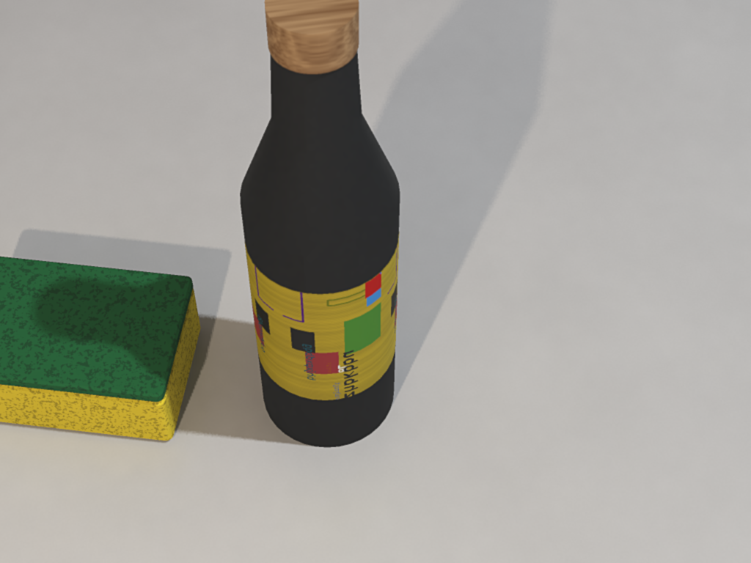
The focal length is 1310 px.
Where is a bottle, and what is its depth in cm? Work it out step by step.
Pixel: (321, 234)
Endpoints: (243, 223), (398, 223)
Span in pixels = 398 − 243 = 155 px
Real span ≈ 5.8 cm
Depth = focal length × real span / span in pixels = 1310 × 5.8 / 155 = 49.0 cm
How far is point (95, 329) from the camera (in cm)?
57.4
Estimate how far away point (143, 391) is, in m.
0.56
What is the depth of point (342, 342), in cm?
52.0
